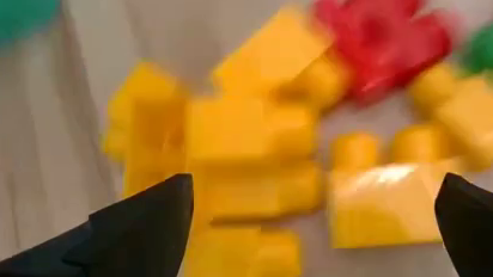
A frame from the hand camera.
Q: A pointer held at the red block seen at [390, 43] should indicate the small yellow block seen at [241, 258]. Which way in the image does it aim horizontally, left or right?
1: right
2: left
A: 2: left
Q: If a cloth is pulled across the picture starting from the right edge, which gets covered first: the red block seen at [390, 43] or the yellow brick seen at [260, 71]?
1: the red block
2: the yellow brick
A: 1: the red block
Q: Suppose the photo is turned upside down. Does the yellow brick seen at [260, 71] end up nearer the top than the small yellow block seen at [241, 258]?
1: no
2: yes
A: 1: no
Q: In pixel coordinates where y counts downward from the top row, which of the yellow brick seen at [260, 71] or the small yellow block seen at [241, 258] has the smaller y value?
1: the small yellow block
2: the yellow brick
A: 2: the yellow brick
